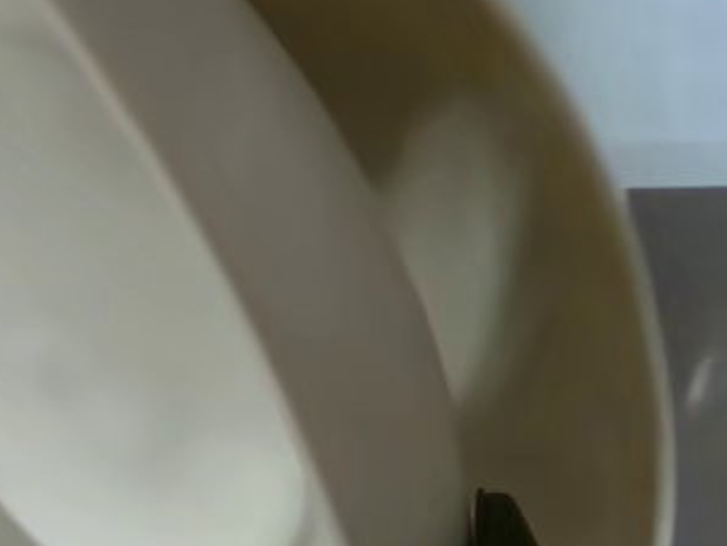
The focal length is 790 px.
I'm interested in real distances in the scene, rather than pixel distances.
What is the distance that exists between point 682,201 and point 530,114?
33 mm

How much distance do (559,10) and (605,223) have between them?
4.2 cm

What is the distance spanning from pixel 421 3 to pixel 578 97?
3.6 cm

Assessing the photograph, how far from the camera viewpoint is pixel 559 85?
14.9 centimetres

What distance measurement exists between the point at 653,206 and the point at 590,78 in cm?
2.7

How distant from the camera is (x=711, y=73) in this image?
0.442 feet

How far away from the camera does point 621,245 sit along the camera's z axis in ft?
0.49

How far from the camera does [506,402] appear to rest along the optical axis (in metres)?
0.16

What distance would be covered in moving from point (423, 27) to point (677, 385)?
0.288 ft

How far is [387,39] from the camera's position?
15.5 cm

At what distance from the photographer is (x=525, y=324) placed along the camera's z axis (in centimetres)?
15.6

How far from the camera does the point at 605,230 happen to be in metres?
0.15

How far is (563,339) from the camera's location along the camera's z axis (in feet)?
0.51

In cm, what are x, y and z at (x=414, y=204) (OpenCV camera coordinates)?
(1.0, -1.4, 15.8)

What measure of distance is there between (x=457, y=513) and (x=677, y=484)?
0.325 ft

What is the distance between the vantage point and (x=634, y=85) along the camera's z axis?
142 mm

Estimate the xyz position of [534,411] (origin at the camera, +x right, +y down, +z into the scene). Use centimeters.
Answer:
(3.6, 2.9, 16.0)

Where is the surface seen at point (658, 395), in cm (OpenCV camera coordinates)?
(6.0, 2.5, 15.6)
